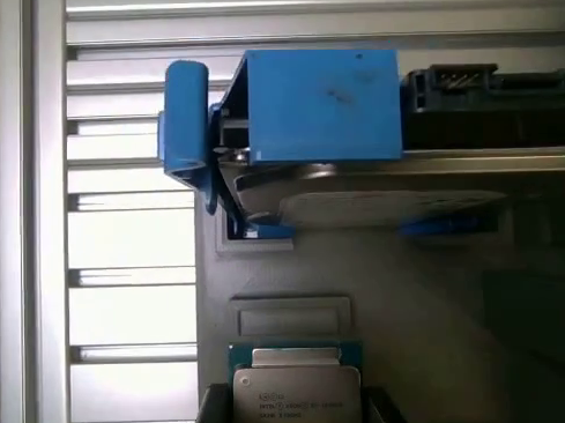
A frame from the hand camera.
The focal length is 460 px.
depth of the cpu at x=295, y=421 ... 12.5 centimeters
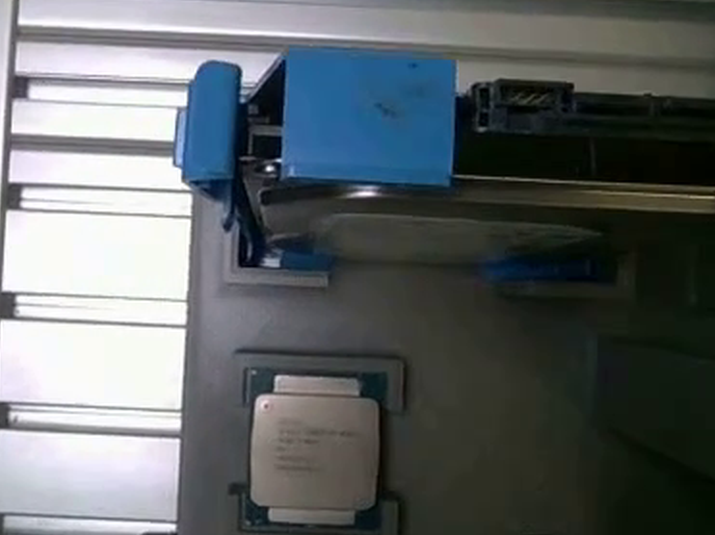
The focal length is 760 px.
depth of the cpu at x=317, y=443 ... 24.4 centimeters
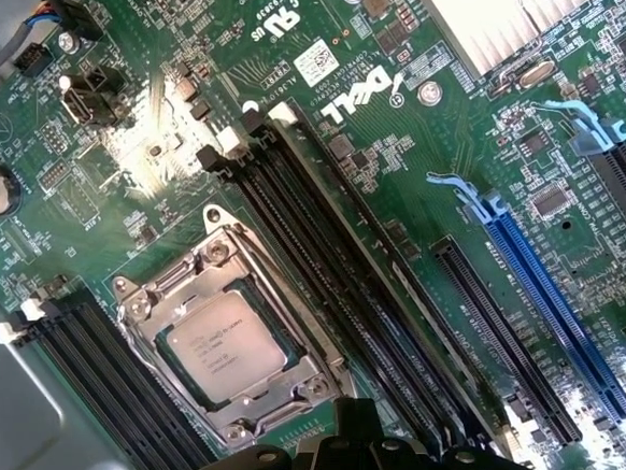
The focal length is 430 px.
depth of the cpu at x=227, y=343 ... 17.5 centimeters
